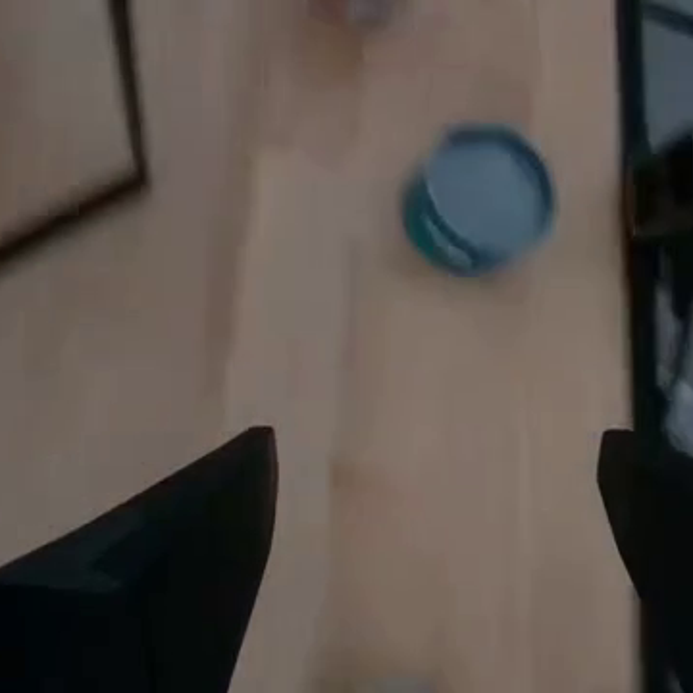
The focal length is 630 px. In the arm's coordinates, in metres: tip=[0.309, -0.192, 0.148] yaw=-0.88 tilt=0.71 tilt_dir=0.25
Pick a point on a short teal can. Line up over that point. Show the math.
Short teal can: pixel (478, 193)
Where the gripper would land: (286, 503)
Gap right in the image ≈ 0.073 m
Gap up in the image ≈ 0.133 m
Image right, in the arm's axes = (cos(yaw), sin(yaw)) = (cos(-0.88), sin(-0.88)) = (0.637, -0.771)
Image up, in the arm's axes = (-sin(yaw), cos(yaw)) = (0.771, 0.637)
Move = gap right × image right + gap up × image up = 0.073 × (0.637, -0.771) + 0.133 × (0.771, 0.637) = (0.149, 0.028) m
Target = tip + move = (0.309, -0.192) + (0.149, 0.028) = (0.458, -0.164) m
Distance to move = √(0.149² + 0.028²) = 0.152 m
Lined up already (within 0.02 m)? 0.152 ≥ 0.02, so no
